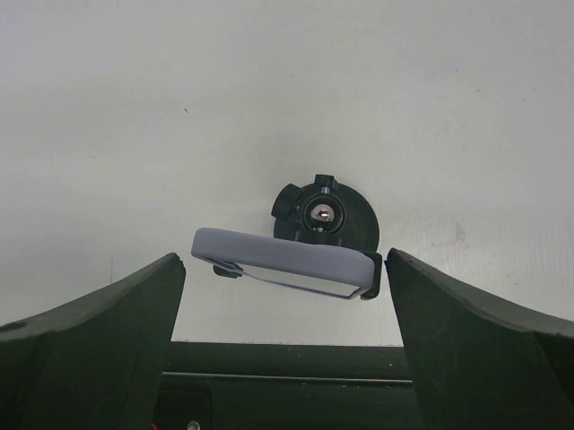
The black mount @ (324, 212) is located 7.4 centimetres from the end effector's fingertips.
